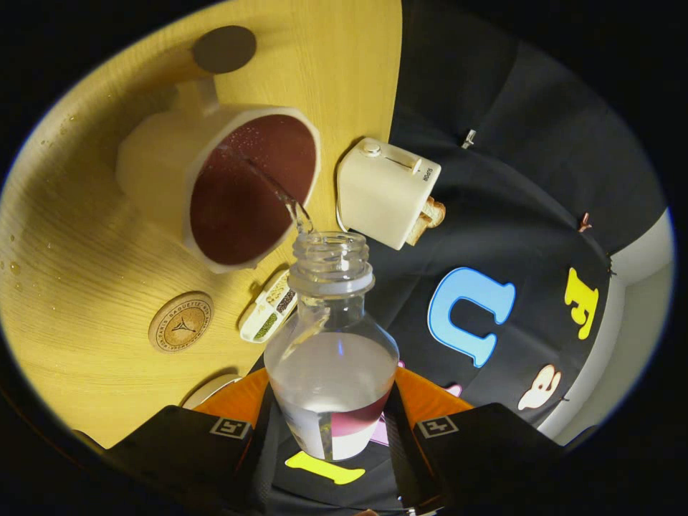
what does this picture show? A gripper holds a clear bottle as liquid pours from it into a cup with a dark red inside on a wooden table.
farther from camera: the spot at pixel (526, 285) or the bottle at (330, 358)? spot at pixel (526, 285)
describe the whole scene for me A fisheye wrist view shows a gripper with black and orange fingers tipping a clear bottle so liquid runs into a pale cup with a dark red interior. The light wood surface also holds a toaster with bread in it, a round coaster and a small tray with compartments. Behind is black fabric with colorful cutout shapes, including a blue letter U and a yellow letter F.
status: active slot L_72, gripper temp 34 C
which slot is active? L_72
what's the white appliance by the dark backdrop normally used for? Toasting bread
